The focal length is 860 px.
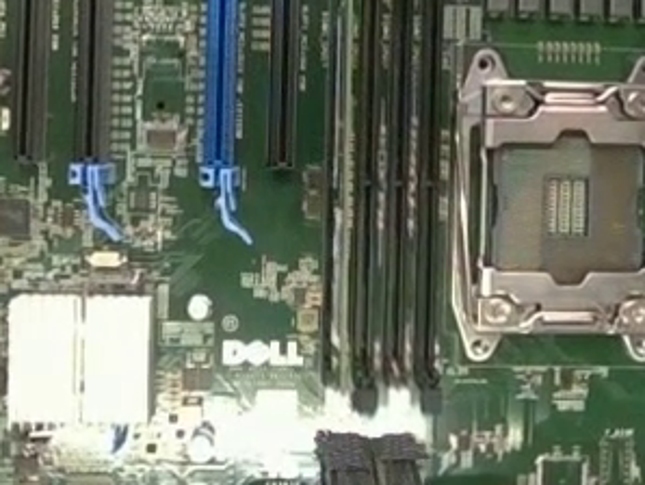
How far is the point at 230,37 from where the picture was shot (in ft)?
0.904

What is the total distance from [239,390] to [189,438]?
2.3cm

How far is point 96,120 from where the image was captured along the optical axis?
10.88 inches

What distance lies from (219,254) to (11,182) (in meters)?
0.073

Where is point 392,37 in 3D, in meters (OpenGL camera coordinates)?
(0.024, 0.069, -0.281)

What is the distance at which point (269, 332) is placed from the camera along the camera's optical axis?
0.291 m

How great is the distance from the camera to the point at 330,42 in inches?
11.09

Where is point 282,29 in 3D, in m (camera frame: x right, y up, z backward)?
(-0.013, 0.071, -0.279)

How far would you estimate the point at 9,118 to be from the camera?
0.896ft

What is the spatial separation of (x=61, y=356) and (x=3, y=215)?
5.0 centimetres

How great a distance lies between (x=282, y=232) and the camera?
0.288m

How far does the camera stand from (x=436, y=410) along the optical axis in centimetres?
27.9

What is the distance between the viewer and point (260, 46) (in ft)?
0.921

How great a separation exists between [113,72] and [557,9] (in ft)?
0.493

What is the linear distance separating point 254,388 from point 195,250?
50 mm

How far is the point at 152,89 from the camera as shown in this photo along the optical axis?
0.281m

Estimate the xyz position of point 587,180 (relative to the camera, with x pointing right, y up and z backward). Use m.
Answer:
(0.090, 0.021, -0.289)

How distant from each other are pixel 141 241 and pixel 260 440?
0.255 ft
